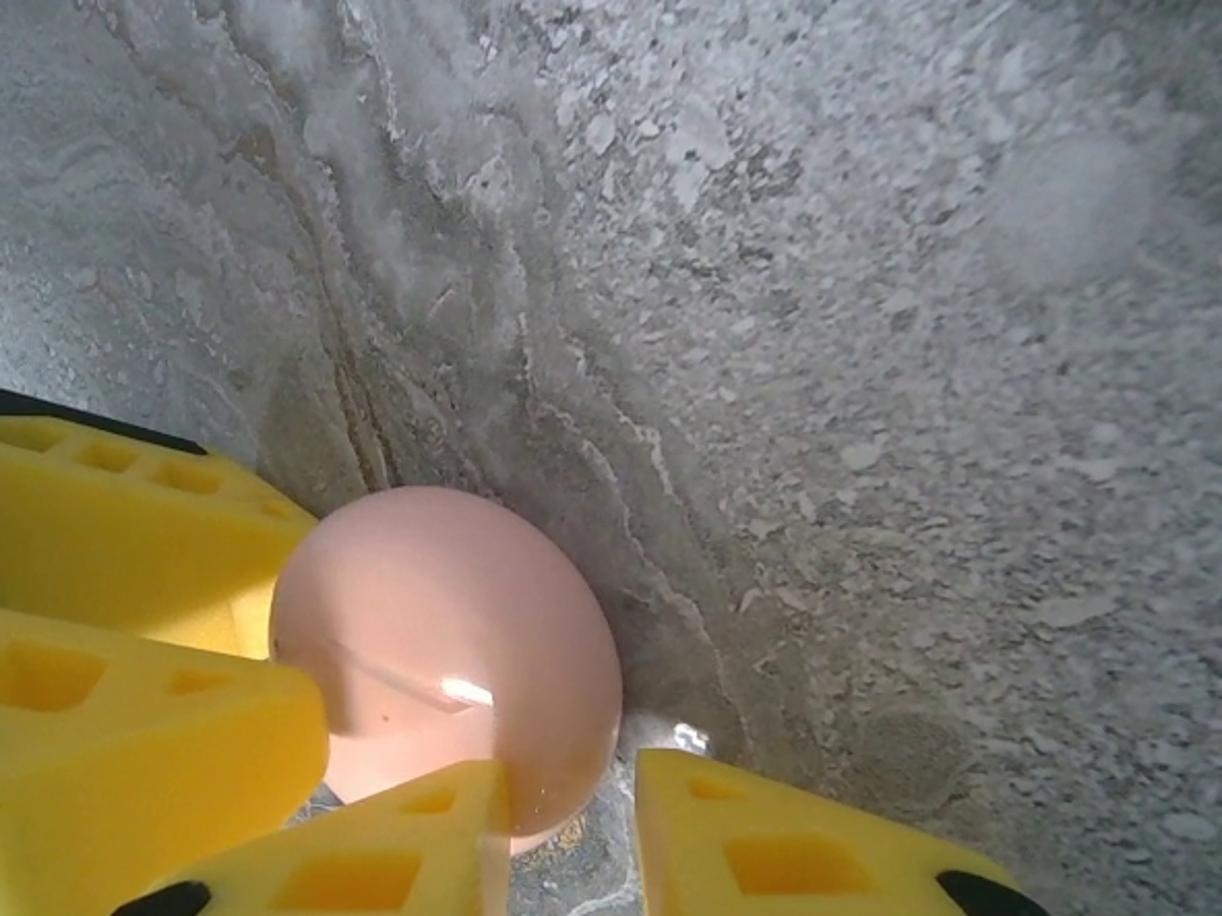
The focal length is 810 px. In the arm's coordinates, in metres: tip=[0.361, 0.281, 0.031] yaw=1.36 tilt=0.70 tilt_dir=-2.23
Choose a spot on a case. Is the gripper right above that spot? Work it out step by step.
Case: at (449, 637)
Spot straight below the gripper: (572, 789)
Error right in the image ≈ -0.012 m
Error up in the image ≈ 0.018 m
Image right, in the arm's axes = (cos(yaw), sin(yaw)) = (cos(1.36), sin(1.36)) = (0.209, 0.978)
Image up, in the arm's axes = (-sin(yaw), cos(yaw)) = (-0.978, 0.209)
Move = error right × image right + error up × image up = -0.012 × (0.209, 0.978) + 0.018 × (-0.978, 0.209) = (-0.020, -0.008) m
Target = tip + move = (0.361, 0.281) + (-0.020, -0.008) = (0.341, 0.273) m
Distance to move = √((-0.020)² + (-0.008)²) = 0.022 m
Lined up (within 0.02 m)? 0.022 ≥ 0.02, so no
